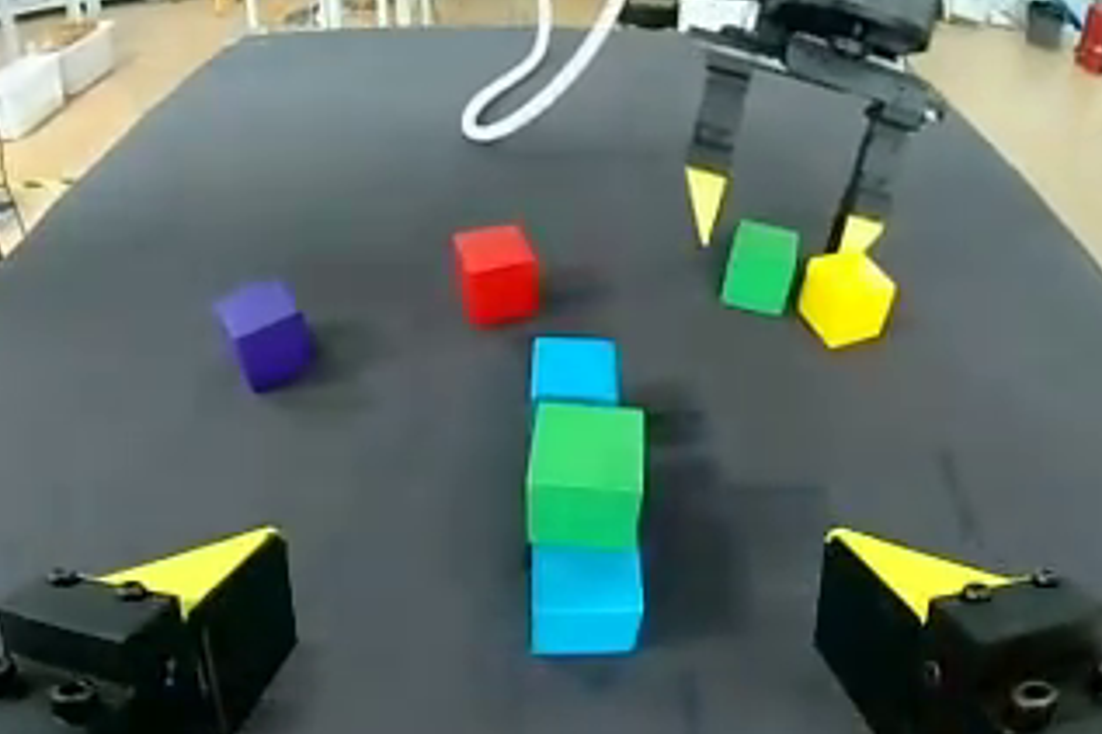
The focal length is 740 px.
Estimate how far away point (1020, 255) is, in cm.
39.1
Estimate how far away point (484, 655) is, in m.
0.20
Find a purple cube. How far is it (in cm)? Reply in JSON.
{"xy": [269, 335], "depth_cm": 27.3}
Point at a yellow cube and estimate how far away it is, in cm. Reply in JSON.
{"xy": [849, 293], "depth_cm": 30.7}
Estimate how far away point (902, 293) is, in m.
0.35
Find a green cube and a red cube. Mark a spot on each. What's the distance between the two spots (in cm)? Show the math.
Green cube: pixel (585, 450), depth ≈ 19.2 cm
Red cube: pixel (495, 255), depth ≈ 31.6 cm
Offset across the image ≈ 6.8 cm
Depth offset = 31.6 - 19.2 = 12.4 cm
Total distance = √(offset across the image² + depth offset²) = √(6.8² + 12.4²) = 14.1 cm
